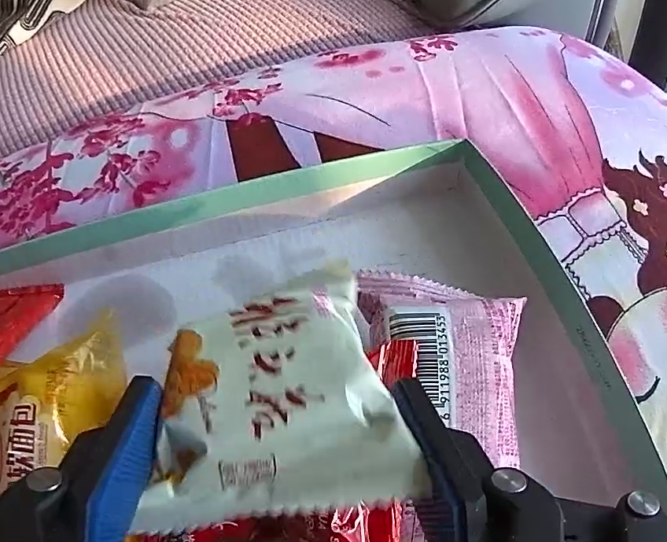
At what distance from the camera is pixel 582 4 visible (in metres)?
0.39

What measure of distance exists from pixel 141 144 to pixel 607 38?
503mm

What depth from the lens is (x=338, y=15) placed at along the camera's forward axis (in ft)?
1.20

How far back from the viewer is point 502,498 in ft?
0.24

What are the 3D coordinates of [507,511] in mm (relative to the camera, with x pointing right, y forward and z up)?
(30, 69, -39)

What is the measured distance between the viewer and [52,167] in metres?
0.26

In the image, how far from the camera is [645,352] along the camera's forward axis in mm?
175

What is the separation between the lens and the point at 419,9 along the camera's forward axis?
376mm

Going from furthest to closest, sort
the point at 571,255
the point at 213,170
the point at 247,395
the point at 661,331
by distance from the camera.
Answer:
the point at 213,170
the point at 571,255
the point at 661,331
the point at 247,395

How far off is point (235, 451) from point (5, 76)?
40.9cm

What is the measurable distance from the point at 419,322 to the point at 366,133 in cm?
14.5

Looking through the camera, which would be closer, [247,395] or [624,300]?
[247,395]

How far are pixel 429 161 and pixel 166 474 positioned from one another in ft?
0.57

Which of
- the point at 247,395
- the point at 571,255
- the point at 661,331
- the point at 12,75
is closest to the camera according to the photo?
the point at 247,395

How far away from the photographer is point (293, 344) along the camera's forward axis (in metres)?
0.11

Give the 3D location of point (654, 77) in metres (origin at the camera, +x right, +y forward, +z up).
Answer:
(0.636, 0.732, 0.361)

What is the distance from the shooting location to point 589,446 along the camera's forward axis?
0.509ft

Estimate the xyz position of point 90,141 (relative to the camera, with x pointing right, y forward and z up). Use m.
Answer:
(-0.151, 0.268, 0.081)

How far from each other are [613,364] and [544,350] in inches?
1.30

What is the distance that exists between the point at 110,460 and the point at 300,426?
0.129 ft

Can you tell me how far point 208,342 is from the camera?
10.9 centimetres

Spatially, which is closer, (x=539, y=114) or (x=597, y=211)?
(x=597, y=211)
